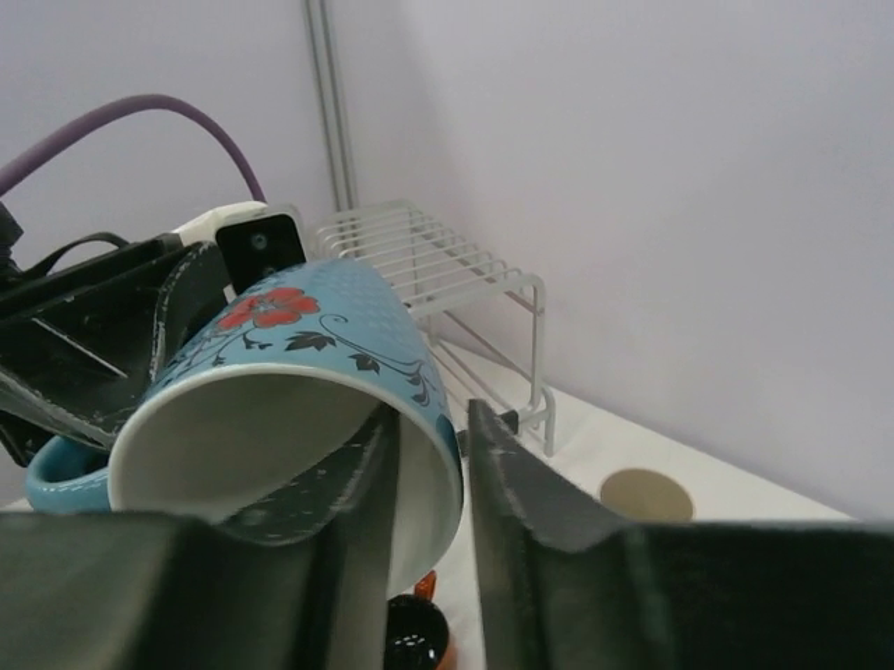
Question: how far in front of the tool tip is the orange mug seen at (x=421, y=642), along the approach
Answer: Still 1.4 cm.

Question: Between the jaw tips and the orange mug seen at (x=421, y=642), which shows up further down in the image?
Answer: In the image, the orange mug seen at (x=421, y=642) appears further down.

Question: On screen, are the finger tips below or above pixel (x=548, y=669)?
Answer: In the picture, the finger tips are above pixel (x=548, y=669).

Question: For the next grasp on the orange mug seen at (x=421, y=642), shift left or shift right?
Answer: Left, judging by the image.

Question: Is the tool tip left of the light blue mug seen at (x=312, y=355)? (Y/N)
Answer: N.

